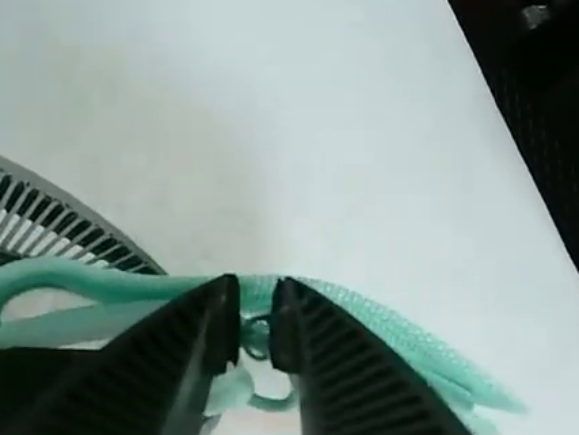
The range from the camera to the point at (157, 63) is 13.8 in.
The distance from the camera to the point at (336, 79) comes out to 15.8 in.
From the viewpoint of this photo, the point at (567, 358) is 17.3 in away.
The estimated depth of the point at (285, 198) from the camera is 14.5 in.
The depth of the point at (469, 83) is 17.7 in.
